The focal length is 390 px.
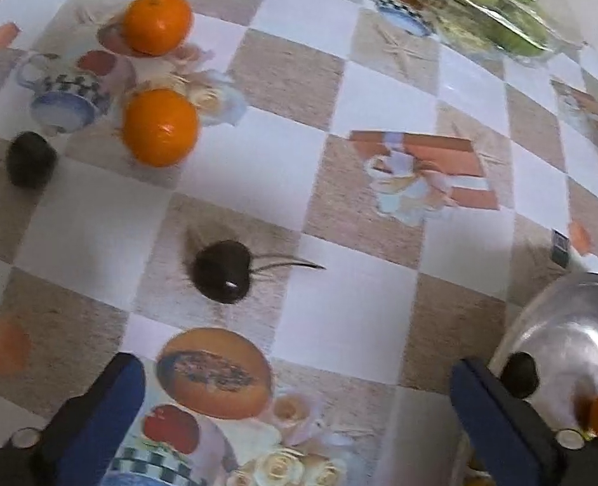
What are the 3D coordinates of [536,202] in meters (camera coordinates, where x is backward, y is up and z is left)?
(-0.243, 0.030, -0.171)

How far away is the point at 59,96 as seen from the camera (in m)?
0.181

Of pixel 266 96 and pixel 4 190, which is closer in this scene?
pixel 4 190

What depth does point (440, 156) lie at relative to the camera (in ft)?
0.751

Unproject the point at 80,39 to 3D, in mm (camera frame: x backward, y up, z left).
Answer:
(-193, 129, 137)

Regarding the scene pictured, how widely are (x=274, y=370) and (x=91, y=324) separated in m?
0.087

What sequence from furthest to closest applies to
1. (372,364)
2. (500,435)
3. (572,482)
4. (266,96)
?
(266,96)
(372,364)
(500,435)
(572,482)

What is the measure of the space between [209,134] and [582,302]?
0.255m

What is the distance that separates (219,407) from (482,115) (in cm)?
25.3

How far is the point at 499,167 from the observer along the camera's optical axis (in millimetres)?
241

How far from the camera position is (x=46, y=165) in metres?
0.157

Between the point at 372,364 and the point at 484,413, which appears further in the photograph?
the point at 372,364

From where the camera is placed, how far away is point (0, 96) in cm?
17.1

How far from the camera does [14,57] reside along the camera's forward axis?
0.179 meters

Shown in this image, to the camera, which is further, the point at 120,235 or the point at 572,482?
the point at 120,235

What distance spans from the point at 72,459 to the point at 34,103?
202 mm

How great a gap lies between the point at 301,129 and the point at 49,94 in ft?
0.493

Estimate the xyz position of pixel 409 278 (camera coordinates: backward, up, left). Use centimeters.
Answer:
(-20.1, -1.9, -5.9)

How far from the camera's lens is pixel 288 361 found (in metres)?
0.175

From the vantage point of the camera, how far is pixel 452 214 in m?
0.219

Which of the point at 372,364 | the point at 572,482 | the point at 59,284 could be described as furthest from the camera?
the point at 372,364

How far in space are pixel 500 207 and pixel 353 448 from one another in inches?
6.82

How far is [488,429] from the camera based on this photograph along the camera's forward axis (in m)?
0.082
